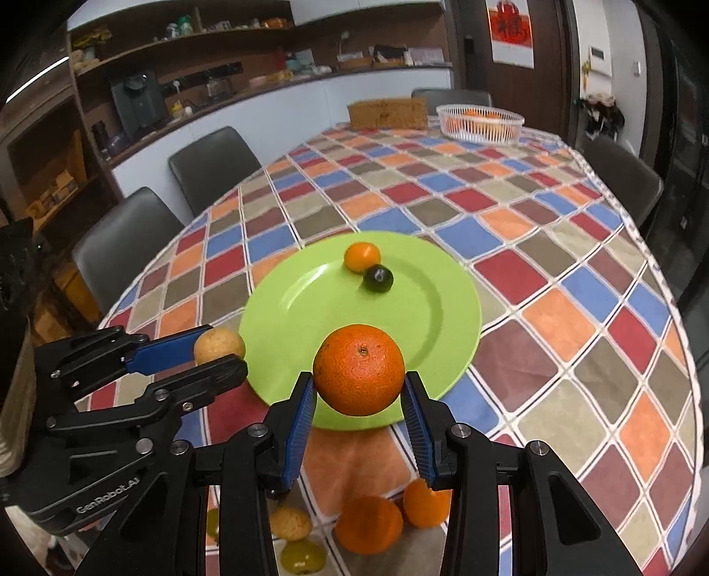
Does the surface at (343, 402) fall at a range of less than 6 centimetres from the camera? (yes/no)
No.
How far away does the surface at (146, 396) sit from the point where this was shot?
8.6 centimetres.
Determine the distance from the surface at (380, 336) to the surface at (146, 396).
10.7 centimetres.
dist the surface at (297, 107) to the surface at (165, 289)?
150.7 centimetres.
From the camera, how far is the surface at (315, 211)?
40.9 centimetres.
